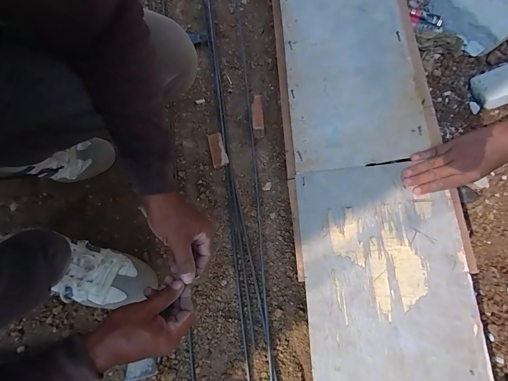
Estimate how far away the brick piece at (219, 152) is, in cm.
60.9
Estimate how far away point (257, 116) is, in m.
0.600
